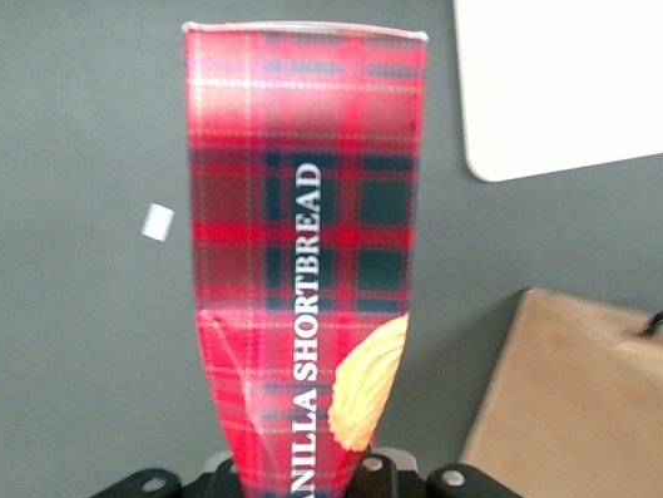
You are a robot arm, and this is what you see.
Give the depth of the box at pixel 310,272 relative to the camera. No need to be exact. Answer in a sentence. The camera sees the box at pixel 310,272 at a depth of 81 mm.
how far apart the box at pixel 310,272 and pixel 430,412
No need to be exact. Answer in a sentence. As the crow flies, the box at pixel 310,272 to pixel 430,412 is 615 mm.
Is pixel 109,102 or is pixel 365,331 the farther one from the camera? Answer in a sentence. Between pixel 365,331 and pixel 109,102, the one that lies farther from the camera is pixel 109,102.
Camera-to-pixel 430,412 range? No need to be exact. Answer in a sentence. The depth of pixel 430,412 is 640 mm.
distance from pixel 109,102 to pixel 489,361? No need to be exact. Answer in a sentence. A straight line from pixel 109,102 to pixel 489,361 would be 540 mm long.
